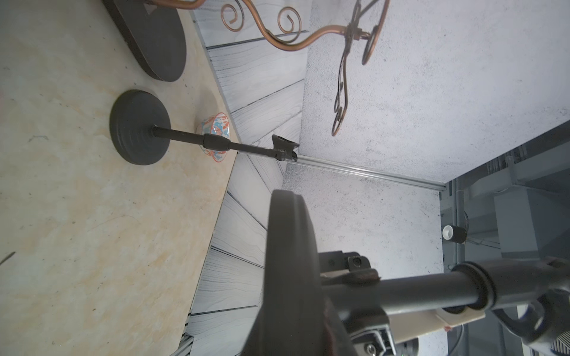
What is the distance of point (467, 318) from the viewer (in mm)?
147

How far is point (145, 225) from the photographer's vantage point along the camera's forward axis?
0.393m

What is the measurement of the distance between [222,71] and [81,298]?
0.555 metres

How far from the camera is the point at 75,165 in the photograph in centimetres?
25.4

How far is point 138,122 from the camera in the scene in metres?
0.318

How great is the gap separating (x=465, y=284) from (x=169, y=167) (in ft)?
1.631

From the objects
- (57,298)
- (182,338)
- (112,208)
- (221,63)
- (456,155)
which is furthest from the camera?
(456,155)

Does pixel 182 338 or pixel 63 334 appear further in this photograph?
pixel 182 338

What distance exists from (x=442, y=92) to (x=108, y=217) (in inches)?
30.26

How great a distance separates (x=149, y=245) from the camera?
0.412m

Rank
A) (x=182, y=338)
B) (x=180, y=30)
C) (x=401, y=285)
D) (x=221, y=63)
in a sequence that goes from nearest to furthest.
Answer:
(x=401, y=285) → (x=180, y=30) → (x=221, y=63) → (x=182, y=338)

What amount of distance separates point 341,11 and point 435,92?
32.3 centimetres

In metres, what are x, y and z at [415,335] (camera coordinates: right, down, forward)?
(0.118, 0.131, 0.190)

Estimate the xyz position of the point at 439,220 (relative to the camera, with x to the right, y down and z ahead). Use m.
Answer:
(0.662, 0.132, 0.896)

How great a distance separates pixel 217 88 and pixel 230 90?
0.228ft

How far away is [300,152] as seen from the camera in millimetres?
896

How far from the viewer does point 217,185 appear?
693mm

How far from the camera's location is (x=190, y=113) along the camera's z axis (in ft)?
1.539

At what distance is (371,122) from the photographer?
66.3 cm

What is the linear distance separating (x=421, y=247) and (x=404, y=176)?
29.5cm

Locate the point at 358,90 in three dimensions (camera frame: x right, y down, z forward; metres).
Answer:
(0.188, -0.260, 0.559)

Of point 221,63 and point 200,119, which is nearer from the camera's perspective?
point 200,119

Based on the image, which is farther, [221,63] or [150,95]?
[221,63]
